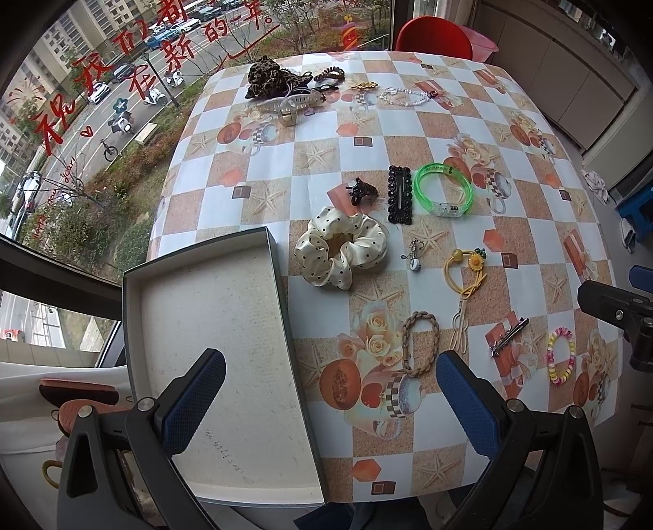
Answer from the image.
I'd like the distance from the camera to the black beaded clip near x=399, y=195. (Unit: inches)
11.0in.
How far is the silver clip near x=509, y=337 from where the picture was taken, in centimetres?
22.5cm.
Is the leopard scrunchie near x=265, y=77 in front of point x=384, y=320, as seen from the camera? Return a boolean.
False
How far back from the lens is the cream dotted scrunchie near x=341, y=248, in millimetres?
255mm.
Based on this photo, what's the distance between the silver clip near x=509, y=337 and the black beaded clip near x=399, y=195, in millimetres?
211mm.
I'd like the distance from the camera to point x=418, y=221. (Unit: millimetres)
275mm.
